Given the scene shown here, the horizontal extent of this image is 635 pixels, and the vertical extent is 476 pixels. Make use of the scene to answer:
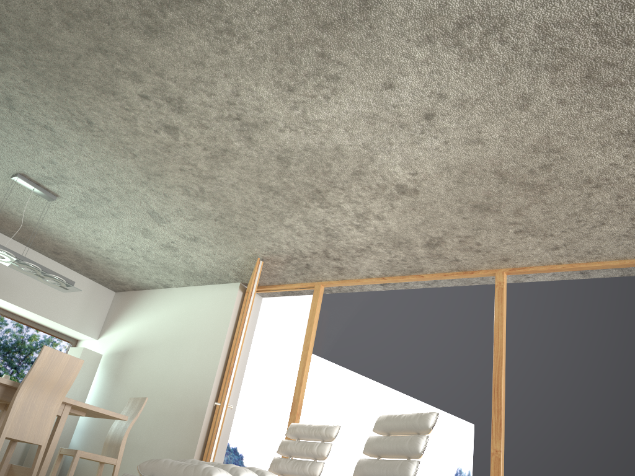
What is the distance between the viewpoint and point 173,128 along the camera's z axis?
3.82 meters

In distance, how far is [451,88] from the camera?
302 cm

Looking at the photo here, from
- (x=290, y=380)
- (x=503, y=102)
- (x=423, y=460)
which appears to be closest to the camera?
(x=503, y=102)

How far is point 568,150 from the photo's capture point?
10.8ft

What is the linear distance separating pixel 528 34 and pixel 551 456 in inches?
116

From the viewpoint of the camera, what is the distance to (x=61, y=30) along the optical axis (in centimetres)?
317

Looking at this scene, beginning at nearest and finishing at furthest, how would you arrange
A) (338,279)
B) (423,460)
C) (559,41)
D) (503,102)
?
(559,41) < (503,102) < (423,460) < (338,279)

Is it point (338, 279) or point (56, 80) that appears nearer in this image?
point (56, 80)

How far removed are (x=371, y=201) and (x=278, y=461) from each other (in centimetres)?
224

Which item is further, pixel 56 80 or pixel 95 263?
pixel 95 263

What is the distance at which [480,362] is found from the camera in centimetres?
449

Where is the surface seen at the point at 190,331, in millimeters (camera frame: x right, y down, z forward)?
(-1447, 1254, 6240)

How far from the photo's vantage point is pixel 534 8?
8.20 feet

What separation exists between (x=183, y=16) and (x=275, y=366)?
20.2 m

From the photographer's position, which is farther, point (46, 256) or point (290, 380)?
point (290, 380)

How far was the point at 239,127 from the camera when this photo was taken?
3.68m

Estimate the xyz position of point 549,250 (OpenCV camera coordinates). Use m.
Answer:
(1.84, 0.23, 4.36)

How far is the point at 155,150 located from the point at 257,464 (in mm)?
18735

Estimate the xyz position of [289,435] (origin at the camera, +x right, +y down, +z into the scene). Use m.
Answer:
(-0.23, 1.82, 4.68)

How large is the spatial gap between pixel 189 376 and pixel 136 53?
378 cm

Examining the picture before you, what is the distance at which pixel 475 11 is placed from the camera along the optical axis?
2.57 metres

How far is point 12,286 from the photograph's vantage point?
6236 mm

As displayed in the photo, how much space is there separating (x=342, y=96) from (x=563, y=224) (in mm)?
1961
